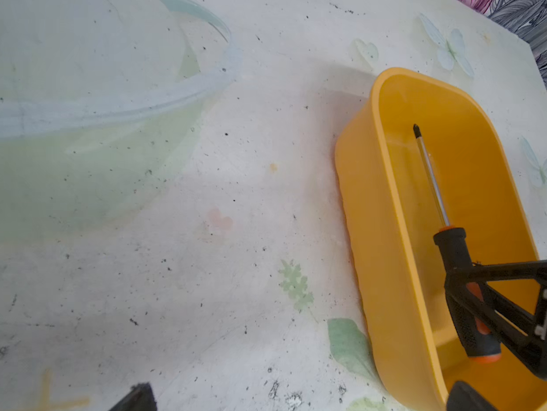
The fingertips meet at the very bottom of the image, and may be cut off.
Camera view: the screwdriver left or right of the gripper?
right
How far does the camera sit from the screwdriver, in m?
0.222 metres
